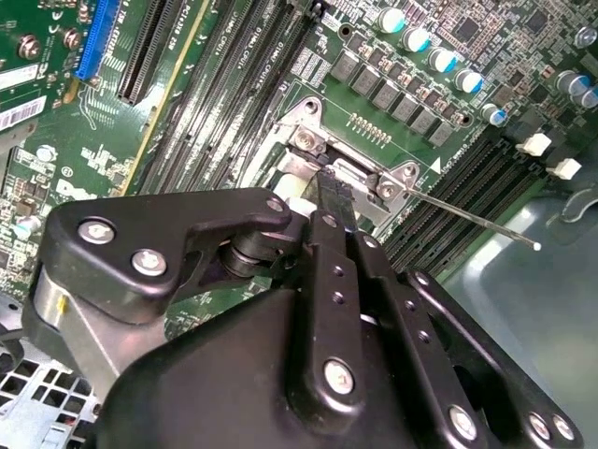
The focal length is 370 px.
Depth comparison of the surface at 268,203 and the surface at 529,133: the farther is the surface at 529,133.
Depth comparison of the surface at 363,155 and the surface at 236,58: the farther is the surface at 363,155.
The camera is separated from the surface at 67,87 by 142 millimeters.
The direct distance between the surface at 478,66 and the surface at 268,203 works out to 109 millimeters.
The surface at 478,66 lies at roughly 152 millimeters from the camera.
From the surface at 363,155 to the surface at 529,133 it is 67 millimeters.
